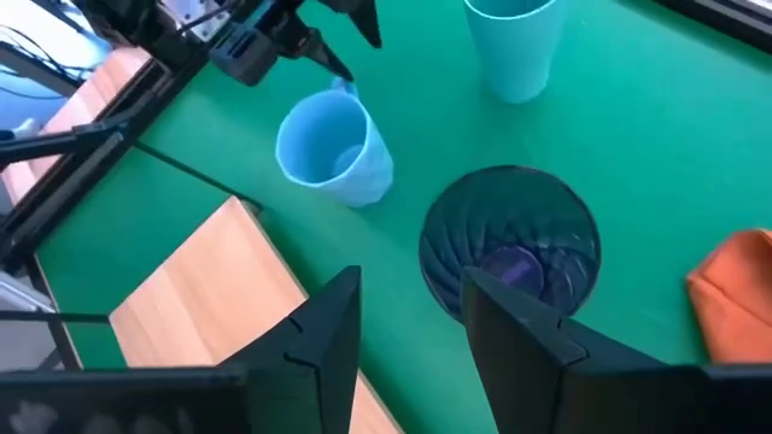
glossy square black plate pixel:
glossy square black plate not visible
